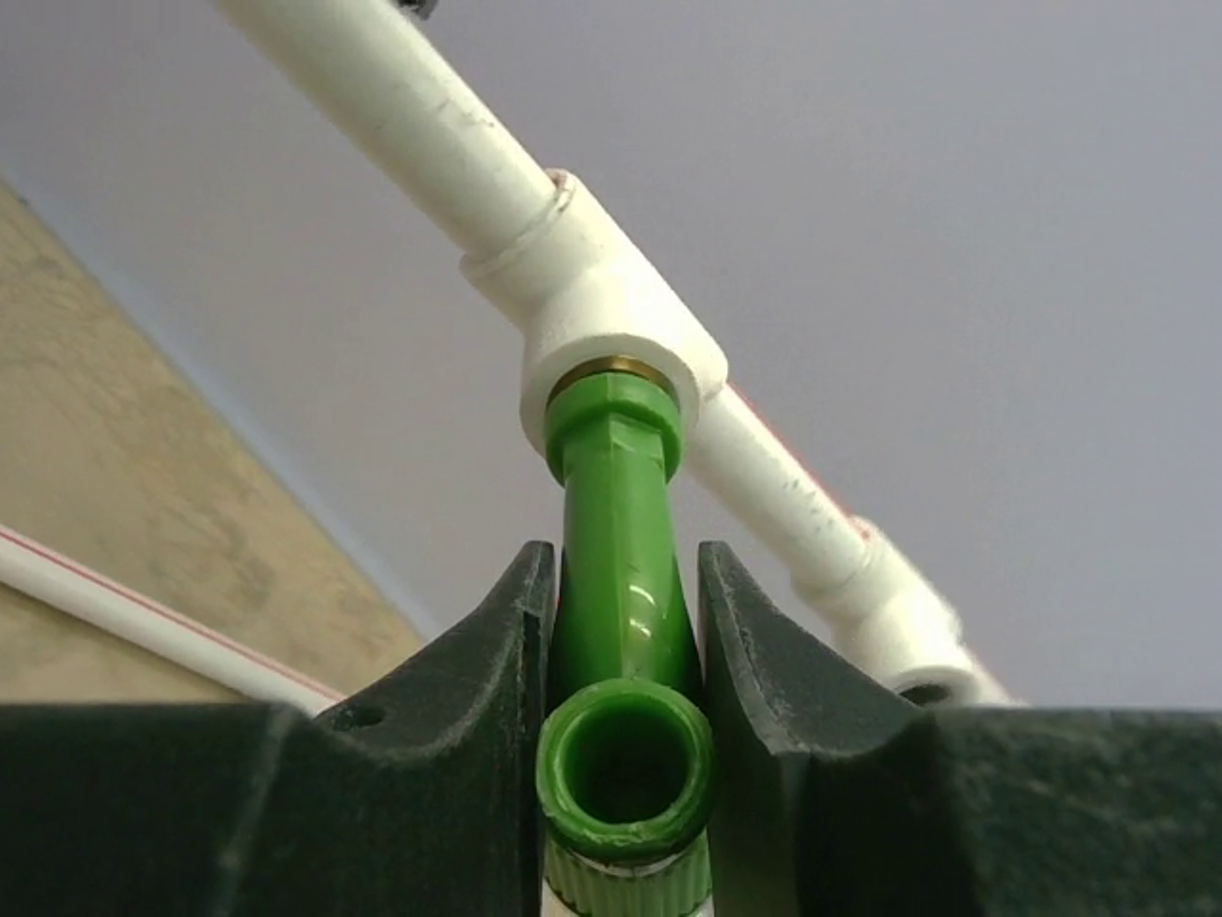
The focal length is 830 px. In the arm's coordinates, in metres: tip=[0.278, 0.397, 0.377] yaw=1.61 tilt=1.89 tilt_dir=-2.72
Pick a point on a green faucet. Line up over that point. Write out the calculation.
Green faucet: at (615, 488)
Spot straight below the gripper: (629, 556)
Gap right in the picture ≈ -0.012 m
Gap up in the picture ≈ -0.003 m
Picture right, in the arm's axes = (cos(yaw), sin(yaw)) = (cos(1.61), sin(1.61)) = (-0.039, 0.999)
Picture up, in the arm's axes = (-sin(yaw), cos(yaw)) = (-0.999, -0.039)
Move = gap right × picture right + gap up × picture up = -0.012 × (-0.039, 0.999) + (-0.003) × (-0.999, -0.039) = (0.003, -0.012) m
Goal = tip + move = (0.278, 0.397) + (0.003, -0.012) = (0.281, 0.385) m
Distance to move = √(0.003² + (-0.012)²) = 0.012 m
Lined up already (within 0.02 m)? 0.012 < 0.02, so yes
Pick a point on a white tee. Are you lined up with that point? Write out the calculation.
White tee: at (611, 316)
Spot straight below the gripper: (629, 556)
Gap right in the picture ≈ -0.029 m
Gap up in the picture ≈ 0.038 m
Picture right, in the arm's axes = (cos(yaw), sin(yaw)) = (cos(1.61), sin(1.61)) = (-0.039, 0.999)
Picture up, in the arm's axes = (-sin(yaw), cos(yaw)) = (-0.999, -0.039)
Move = gap right × picture right + gap up × picture up = -0.029 × (-0.039, 0.999) + 0.038 × (-0.999, -0.039) = (-0.037, -0.030) m
Goal = tip + move = (0.278, 0.397) + (-0.037, -0.030) = (0.241, 0.367) m
Distance to move = √((-0.037)² + (-0.030)²) = 0.048 m
Lined up (within 0.02 m)? 0.048 ≥ 0.02, so no
